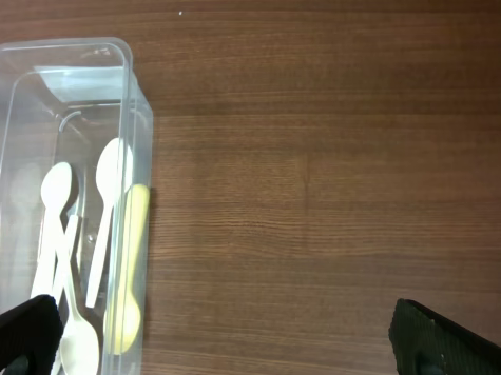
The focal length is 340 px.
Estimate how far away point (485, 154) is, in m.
0.33
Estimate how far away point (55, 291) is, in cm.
33.5
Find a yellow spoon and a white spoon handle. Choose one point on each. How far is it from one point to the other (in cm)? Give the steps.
Yellow spoon: at (126, 310), depth ≈ 31.5 cm
White spoon handle: at (97, 268), depth ≈ 33.9 cm
Offset across the image ≈ 4.8 cm
Depth offset = 33.9 − 31.5 = 2.4 cm
Total distance = √(offset across the image² + depth offset²) = √(4.8² + 2.4²) = 5.4 cm
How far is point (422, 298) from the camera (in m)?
0.31
